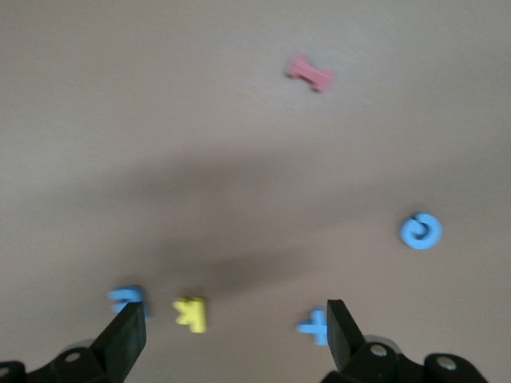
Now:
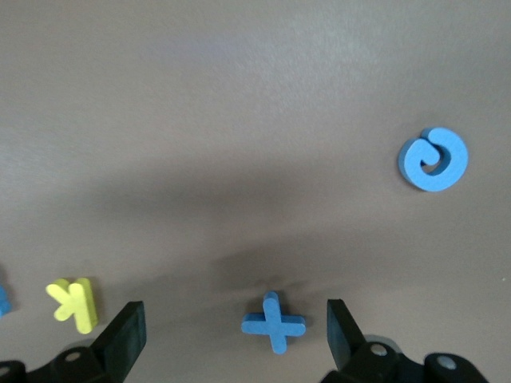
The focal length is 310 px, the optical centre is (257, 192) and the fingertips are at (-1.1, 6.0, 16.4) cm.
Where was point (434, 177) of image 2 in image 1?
[419, 241]
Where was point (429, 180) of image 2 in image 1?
[416, 242]
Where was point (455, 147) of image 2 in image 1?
[434, 226]
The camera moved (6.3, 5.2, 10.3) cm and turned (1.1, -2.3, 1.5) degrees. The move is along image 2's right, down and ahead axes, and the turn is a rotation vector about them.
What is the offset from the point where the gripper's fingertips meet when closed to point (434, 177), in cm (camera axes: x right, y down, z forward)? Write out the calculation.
Match in image 1: (419, 241)
Lens distortion: small
Without the rotation = (419, 241) rotated by (-1.1, 2.3, -1.5) degrees = (437, 244)
Disparity in y = 244 − 177 = 67 px
Pixels from centre = 244 − 192 = 52 px
Depth = (focal length × move down − pixels from centre × move ahead) ÷ disparity = (310 × 5.2 − 52 × 10.3) ÷ 67 = (1612 − 535.6) ÷ 67 = 1076.4 ÷ 67 = 16.1 cm
Right of the camera = (x − centre x) × depth ÷ focal length = (434 − 257) × 16.1 ÷ 310 = 9.2 cm
Down from the camera = (y − centre y) × depth ÷ focal length = (177 − 192) × 16.1 ÷ 310 = -0.8 cm
From the fingertips = (right, down, depth) − fingertips = (9.2, -0.8, 16.1) − (-1.1, 6.0, 16.4) = (10.3, -6.8, -0.3) cm
Between the fingers? no
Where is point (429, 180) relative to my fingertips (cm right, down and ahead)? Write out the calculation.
Match in image 1: (416, 242)
Lens distortion: small
Without the rotation = (416, 242) rotated by (-1.1, 2.3, -1.5) degrees = (434, 245)
Disparity in y = 245 − 180 = 65 px
Pixels from centre = 245 − 192 = 53 px
Depth = (focal length × move down − pixels from centre × move ahead) ÷ disparity = (310 × 5.2 − 53 × 10.3) ÷ 65 = (1612 − 545.9) ÷ 65 = 1066.1 ÷ 65 = 16.4 cm
Right of the camera ≈ 9.3 cm
Down from the camera ≈ -0.6 cm
From the fingertips = (right, down, depth) − fingertips = (9.3, -0.6, 16.4) − (-1.1, 6.0, 16.4) = (10.4, -6.6, 0.0) cm
Between the fingers? no
